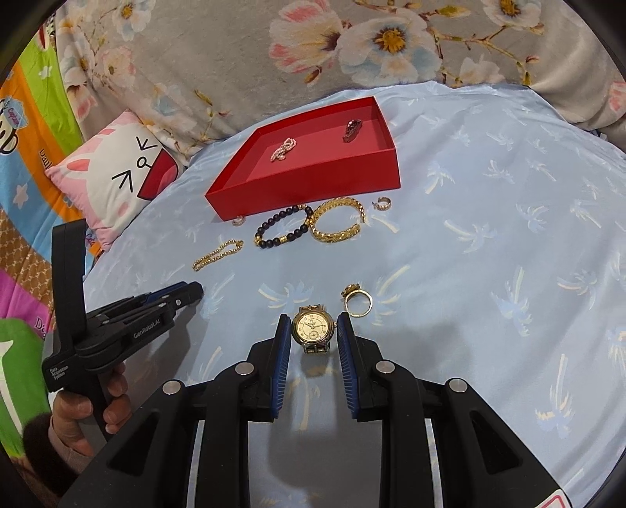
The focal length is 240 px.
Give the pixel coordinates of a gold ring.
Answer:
(357, 299)

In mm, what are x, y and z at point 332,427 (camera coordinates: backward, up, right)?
(-122, -100, 11)

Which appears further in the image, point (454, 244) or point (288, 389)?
point (454, 244)

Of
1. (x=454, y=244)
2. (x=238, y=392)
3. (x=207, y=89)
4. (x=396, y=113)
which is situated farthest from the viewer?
(x=207, y=89)

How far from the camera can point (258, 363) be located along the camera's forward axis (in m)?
0.083

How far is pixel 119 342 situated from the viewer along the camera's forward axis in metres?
0.110

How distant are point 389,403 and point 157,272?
345 millimetres

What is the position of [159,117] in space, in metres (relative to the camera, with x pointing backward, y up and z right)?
(-0.525, 0.443, -0.475)

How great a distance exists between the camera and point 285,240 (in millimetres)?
244

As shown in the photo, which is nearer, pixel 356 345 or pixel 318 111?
pixel 356 345

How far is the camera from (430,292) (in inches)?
6.28

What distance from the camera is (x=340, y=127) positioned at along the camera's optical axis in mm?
403

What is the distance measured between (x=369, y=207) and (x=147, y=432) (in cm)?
24.7

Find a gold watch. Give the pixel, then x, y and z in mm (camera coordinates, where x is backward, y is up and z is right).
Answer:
[314, 329], at (-118, -33, 0)

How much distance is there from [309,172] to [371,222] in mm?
84

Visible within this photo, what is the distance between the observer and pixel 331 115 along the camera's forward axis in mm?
393

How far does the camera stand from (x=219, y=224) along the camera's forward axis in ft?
1.046

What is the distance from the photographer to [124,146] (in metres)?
0.475

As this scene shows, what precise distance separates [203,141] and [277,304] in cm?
65.3
